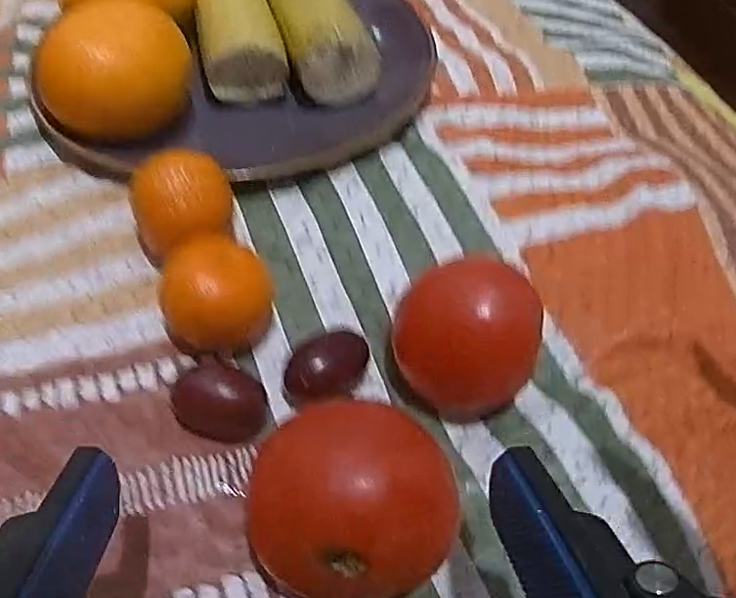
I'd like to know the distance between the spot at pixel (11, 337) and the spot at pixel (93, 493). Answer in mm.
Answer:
104
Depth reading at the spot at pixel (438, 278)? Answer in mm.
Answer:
169
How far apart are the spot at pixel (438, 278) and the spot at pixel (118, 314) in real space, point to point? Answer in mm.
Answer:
101
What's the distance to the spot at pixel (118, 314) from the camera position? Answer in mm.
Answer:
181
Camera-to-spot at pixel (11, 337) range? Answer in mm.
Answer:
170
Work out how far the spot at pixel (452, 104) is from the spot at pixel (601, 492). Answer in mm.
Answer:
185
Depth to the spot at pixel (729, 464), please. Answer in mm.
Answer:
169
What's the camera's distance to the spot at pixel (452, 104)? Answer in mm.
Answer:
268
